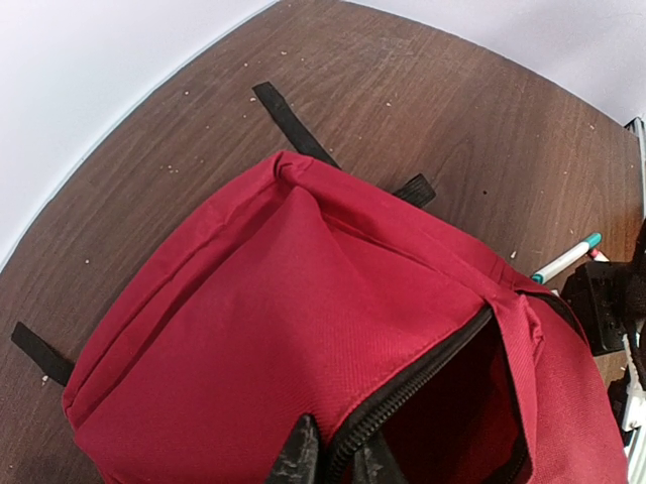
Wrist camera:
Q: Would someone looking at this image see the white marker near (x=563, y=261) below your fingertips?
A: no
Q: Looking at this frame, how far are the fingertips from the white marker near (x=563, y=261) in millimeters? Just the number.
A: 325
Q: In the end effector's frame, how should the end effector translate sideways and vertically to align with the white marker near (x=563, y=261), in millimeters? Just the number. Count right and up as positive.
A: [243, -47]
